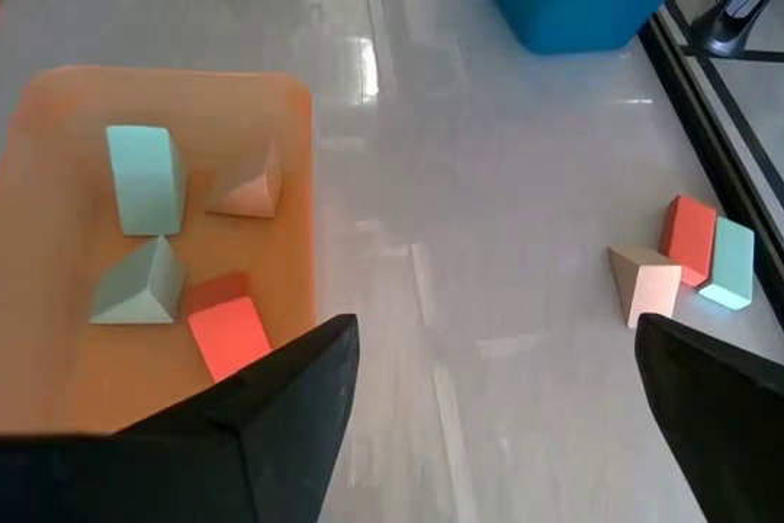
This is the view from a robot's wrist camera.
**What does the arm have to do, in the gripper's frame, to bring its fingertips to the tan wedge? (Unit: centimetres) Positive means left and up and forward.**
11.7, 0.2, 15.7

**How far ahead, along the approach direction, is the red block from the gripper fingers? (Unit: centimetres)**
10.2

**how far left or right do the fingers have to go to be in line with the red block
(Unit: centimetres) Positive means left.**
11.6

